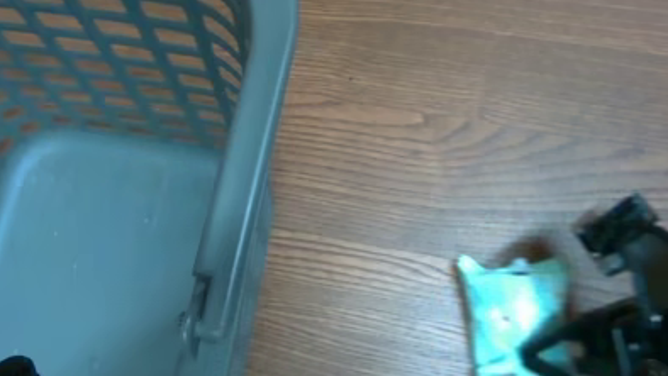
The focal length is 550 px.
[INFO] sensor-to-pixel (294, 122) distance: 19.2 inches
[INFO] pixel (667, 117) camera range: 18.7 inches
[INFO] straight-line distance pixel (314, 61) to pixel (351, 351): 10.1 inches
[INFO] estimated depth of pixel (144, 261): 17.6 inches
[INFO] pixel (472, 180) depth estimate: 18.4 inches
